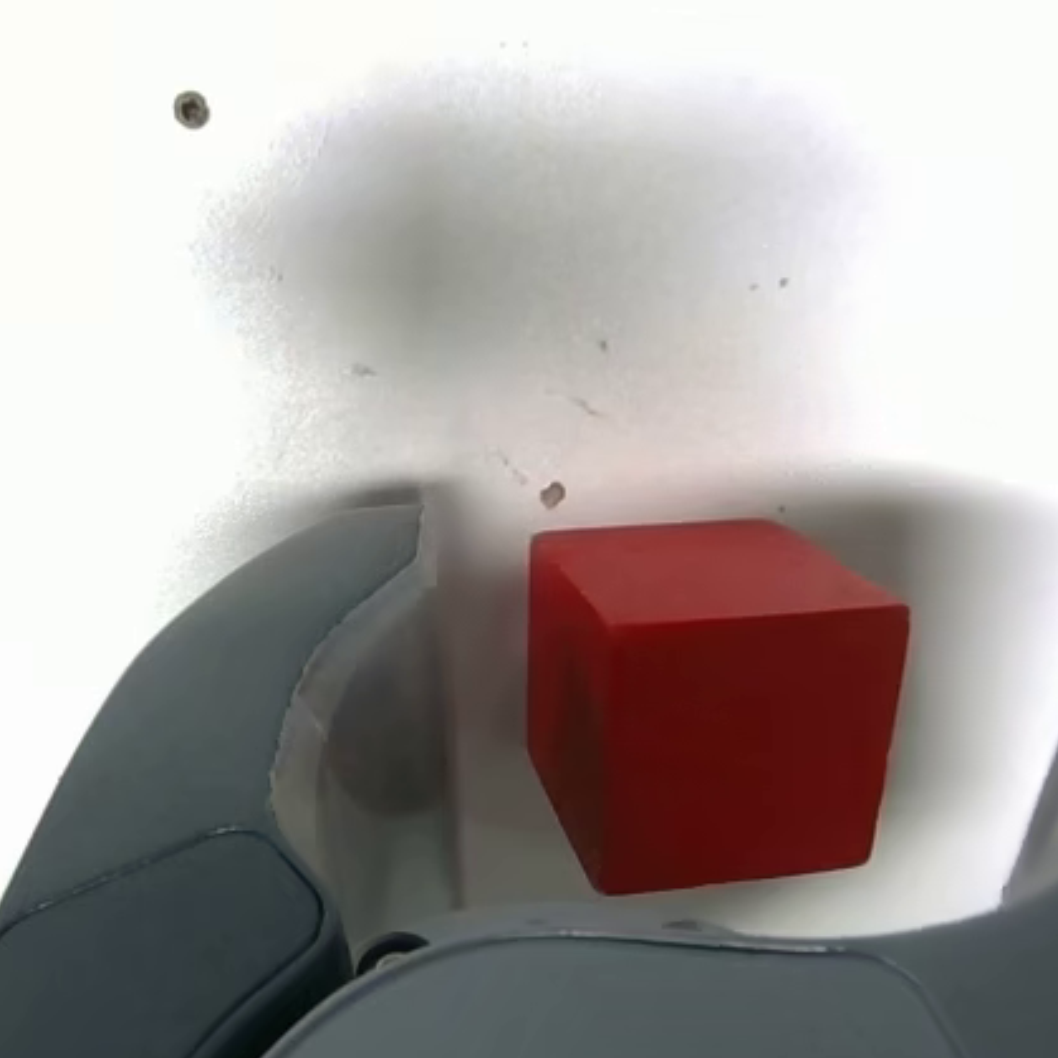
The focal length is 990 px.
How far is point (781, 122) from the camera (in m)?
0.141
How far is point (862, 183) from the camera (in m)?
0.146
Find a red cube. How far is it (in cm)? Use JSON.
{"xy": [715, 705], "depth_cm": 12.8}
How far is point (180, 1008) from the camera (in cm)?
6.4
